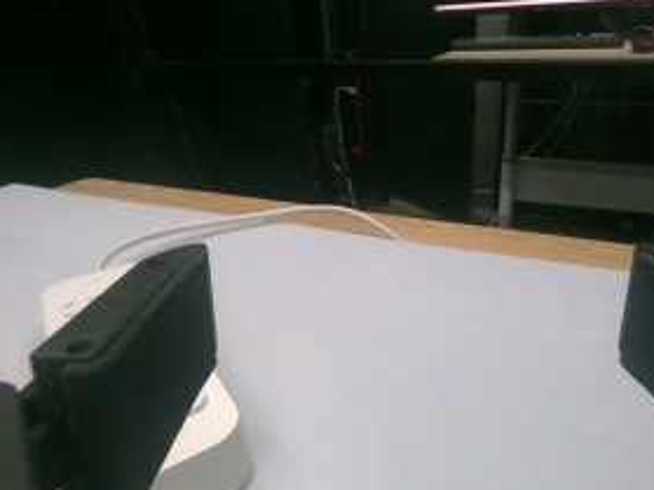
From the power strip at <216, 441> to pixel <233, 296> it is 0.18m.
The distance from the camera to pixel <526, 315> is 0.33m.
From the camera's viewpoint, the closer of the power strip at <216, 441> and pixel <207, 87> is the power strip at <216, 441>.
